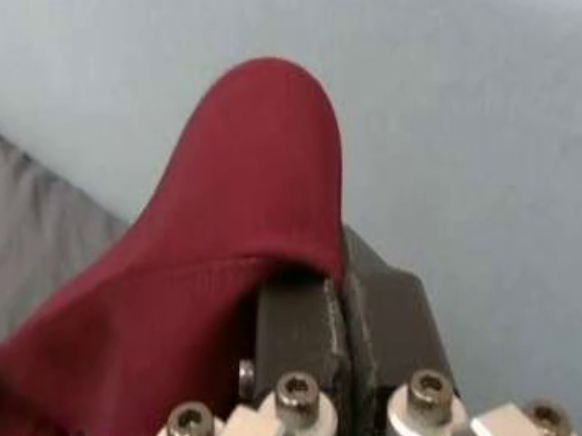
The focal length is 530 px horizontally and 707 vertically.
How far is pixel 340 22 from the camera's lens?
486 mm

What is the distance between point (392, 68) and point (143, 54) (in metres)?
0.291

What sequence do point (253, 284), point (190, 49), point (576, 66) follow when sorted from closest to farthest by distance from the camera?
1. point (253, 284)
2. point (576, 66)
3. point (190, 49)

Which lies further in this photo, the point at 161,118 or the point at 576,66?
the point at 161,118

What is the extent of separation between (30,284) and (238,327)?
1.728ft

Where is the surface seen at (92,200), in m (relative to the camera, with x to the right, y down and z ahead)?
(-0.265, -0.017, 0.703)

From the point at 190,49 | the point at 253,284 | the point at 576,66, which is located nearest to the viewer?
the point at 253,284

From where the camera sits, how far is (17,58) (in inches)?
27.90

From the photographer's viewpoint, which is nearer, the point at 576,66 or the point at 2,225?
the point at 576,66

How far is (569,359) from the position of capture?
0.476 m

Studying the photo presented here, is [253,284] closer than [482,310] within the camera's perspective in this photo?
Yes

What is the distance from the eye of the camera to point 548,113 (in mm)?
424

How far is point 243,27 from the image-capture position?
0.536 m

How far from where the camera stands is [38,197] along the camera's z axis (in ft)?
2.219

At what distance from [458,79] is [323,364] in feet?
1.285

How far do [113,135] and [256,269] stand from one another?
598mm

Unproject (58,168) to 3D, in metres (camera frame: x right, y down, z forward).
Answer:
(-0.327, -0.052, 0.739)

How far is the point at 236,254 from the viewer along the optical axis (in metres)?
0.119

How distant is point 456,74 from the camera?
450 mm

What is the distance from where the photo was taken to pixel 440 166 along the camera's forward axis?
48.1 centimetres

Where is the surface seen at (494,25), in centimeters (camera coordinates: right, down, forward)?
(15.9, -11.2, 42.5)

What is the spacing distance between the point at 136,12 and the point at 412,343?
22.03 inches

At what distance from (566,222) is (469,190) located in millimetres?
79
